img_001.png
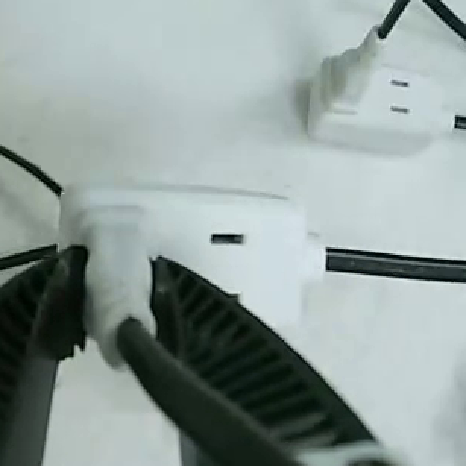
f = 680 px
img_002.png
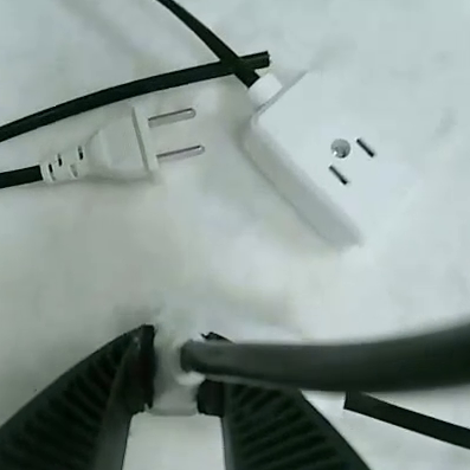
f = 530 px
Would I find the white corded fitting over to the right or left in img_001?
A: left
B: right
B
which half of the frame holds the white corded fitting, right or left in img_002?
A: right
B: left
B
